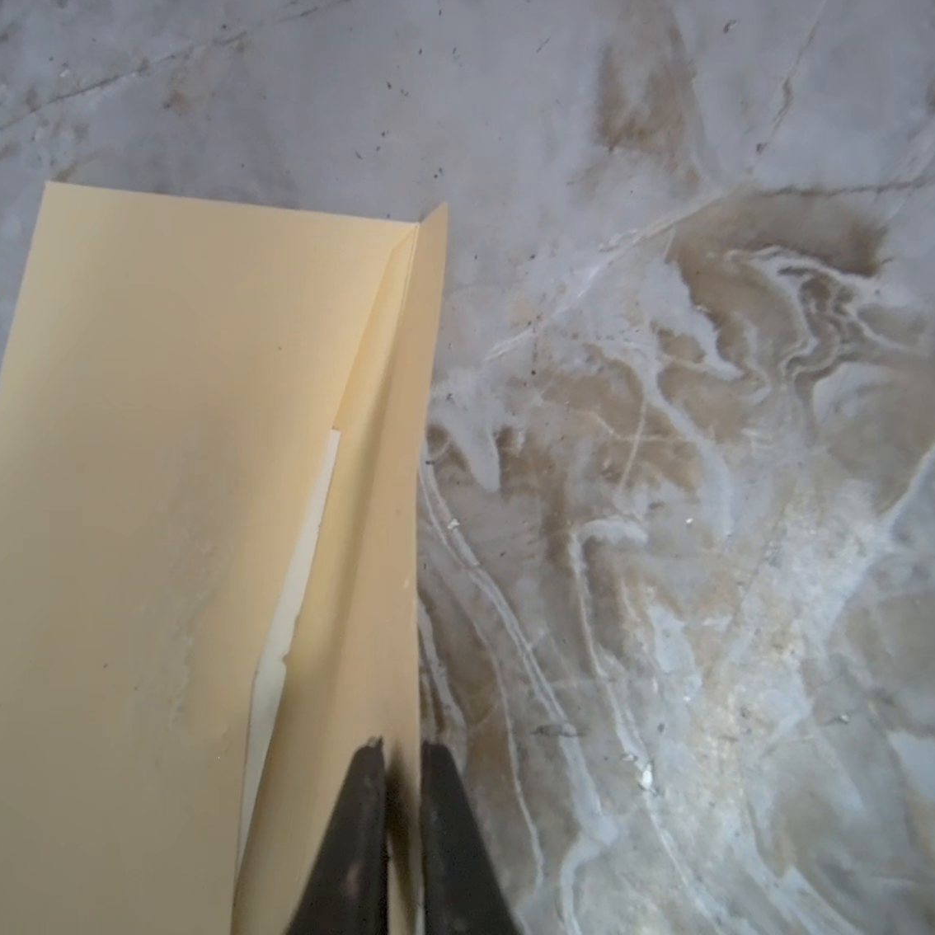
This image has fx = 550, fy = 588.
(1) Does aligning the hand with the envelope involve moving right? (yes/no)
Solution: no
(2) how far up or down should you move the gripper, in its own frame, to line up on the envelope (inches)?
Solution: 0.6 up
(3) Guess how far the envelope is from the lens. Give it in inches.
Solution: 5.5
